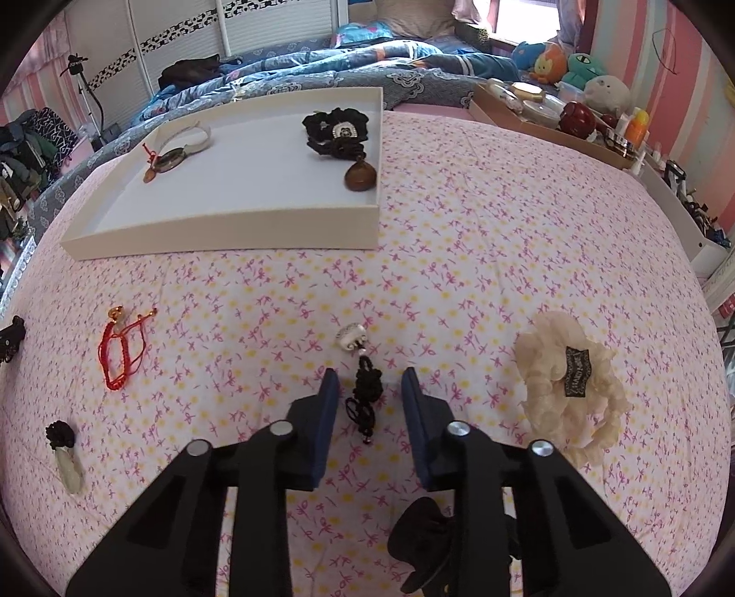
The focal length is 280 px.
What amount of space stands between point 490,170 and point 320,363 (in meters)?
0.220

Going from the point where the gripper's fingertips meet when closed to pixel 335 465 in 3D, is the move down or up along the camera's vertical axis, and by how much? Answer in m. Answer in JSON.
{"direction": "down", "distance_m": 0.035}

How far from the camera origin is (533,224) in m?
0.185

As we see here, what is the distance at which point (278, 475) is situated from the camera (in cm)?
6.0

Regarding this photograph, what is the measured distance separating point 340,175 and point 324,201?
3.6 centimetres

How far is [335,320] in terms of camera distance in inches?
5.74

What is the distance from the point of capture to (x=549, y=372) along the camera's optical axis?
0.102 meters

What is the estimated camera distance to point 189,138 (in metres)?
0.285

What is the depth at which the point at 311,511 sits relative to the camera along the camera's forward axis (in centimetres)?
9.7

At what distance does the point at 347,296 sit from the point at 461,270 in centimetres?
7.0

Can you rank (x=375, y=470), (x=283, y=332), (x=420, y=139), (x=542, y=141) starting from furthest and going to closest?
(x=542, y=141) > (x=420, y=139) > (x=283, y=332) > (x=375, y=470)

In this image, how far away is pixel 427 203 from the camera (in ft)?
0.635

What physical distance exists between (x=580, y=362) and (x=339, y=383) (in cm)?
12.2

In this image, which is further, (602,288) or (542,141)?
(542,141)

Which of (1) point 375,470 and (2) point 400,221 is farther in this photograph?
(2) point 400,221

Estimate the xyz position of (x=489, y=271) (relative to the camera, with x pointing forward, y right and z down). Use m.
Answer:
(0.161, 0.074, -0.018)

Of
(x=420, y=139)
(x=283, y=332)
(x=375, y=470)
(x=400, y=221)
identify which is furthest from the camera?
(x=420, y=139)

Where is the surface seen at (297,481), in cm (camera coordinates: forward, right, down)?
(6.4, -1.9, 4.9)

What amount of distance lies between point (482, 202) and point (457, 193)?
20 millimetres

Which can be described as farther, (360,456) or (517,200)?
(517,200)

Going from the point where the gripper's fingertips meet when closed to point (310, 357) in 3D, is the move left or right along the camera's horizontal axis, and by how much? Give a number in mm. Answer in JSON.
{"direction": "left", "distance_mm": 29}

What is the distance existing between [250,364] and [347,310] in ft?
0.191

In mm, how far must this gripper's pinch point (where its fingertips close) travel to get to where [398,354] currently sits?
19

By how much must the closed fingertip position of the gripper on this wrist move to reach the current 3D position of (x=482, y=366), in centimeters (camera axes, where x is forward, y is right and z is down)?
(0.1, 5.6, -0.4)

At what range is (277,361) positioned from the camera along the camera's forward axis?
13.4cm

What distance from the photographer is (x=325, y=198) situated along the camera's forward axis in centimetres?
19.5

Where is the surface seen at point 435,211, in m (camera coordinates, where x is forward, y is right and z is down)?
(0.189, 0.048, -0.064)
